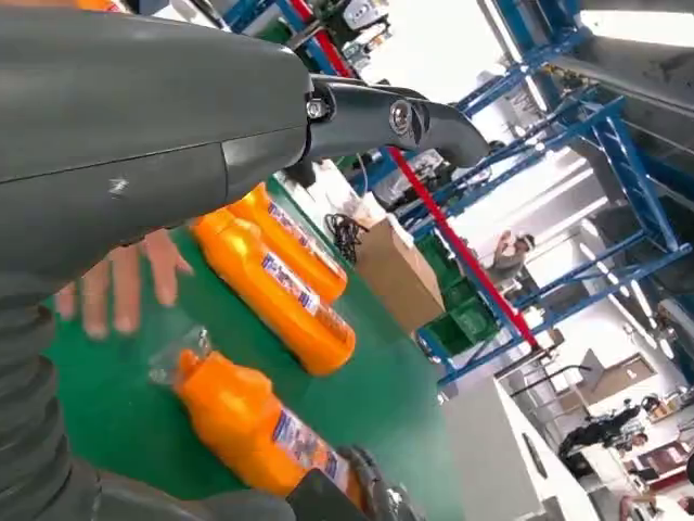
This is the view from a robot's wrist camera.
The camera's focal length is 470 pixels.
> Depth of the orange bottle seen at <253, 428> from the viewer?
14 inches
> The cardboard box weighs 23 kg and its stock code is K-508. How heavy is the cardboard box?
23 kg
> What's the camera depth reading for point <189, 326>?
19 inches
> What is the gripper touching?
Its dark fingertip appears to be touching the lower end of an orange bottle.
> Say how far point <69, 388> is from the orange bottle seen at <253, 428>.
5 inches
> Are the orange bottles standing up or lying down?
The orange bottles are lying down on their sides.
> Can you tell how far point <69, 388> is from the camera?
13 inches
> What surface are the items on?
They are on a green tabletop in a workshop-like room.
